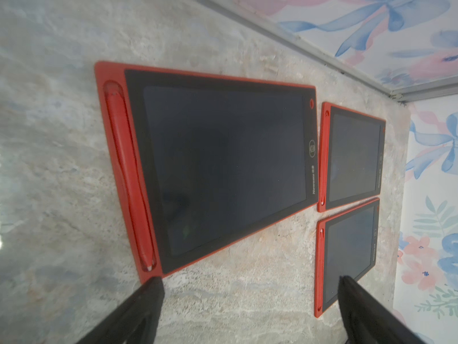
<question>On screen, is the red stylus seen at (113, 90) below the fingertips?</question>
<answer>no</answer>
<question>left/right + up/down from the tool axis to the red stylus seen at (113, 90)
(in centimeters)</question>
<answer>left: 8.8 centimetres and up: 7.8 centimetres</answer>
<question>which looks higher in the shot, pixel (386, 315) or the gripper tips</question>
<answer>the gripper tips</answer>
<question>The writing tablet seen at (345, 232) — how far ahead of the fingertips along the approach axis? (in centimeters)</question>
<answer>19.1 centimetres</answer>
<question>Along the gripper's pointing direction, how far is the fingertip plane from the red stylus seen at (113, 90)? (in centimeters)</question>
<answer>7.0 centimetres</answer>
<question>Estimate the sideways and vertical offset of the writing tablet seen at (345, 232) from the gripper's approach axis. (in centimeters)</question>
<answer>right: 16.2 centimetres and down: 14.3 centimetres</answer>
